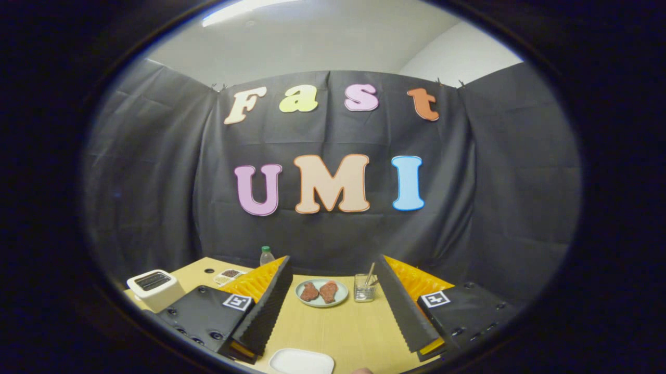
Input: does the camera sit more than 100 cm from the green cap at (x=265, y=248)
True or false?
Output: False.
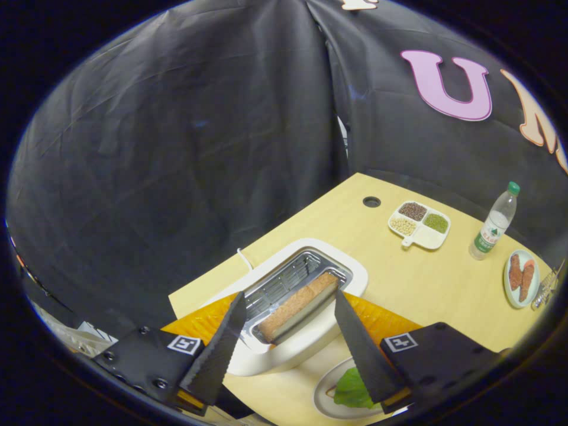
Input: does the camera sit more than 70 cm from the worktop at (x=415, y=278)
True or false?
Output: False.
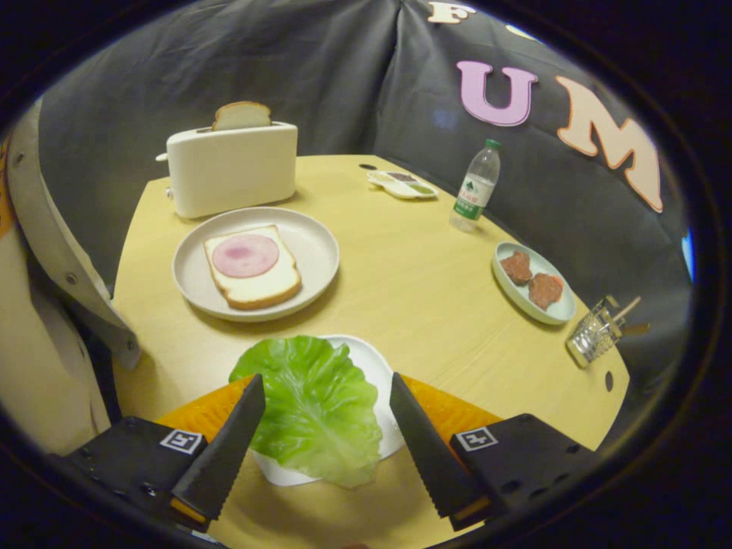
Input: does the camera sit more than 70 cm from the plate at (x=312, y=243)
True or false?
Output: False.
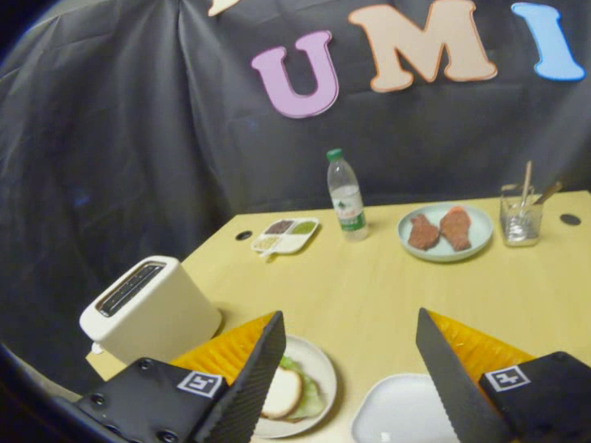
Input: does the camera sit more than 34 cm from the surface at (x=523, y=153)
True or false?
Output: True.
